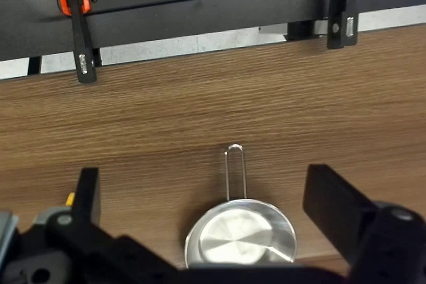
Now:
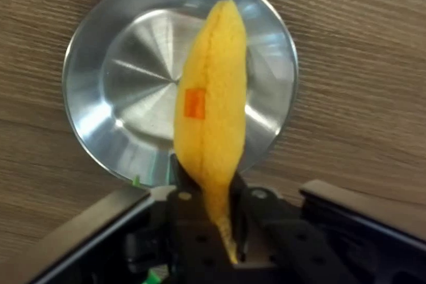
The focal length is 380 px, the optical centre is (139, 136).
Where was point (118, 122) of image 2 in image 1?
hidden
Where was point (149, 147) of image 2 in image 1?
hidden
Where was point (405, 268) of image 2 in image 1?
on the gripper
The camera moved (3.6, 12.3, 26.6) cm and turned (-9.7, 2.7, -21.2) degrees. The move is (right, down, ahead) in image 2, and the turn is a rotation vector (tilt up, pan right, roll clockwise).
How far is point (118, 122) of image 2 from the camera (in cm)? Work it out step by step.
Match in image 1: hidden, so can't triangulate
Depth ≈ 26.2 cm
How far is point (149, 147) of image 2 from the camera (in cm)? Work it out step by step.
Match in image 1: hidden, so can't triangulate
Depth ≈ 26.7 cm
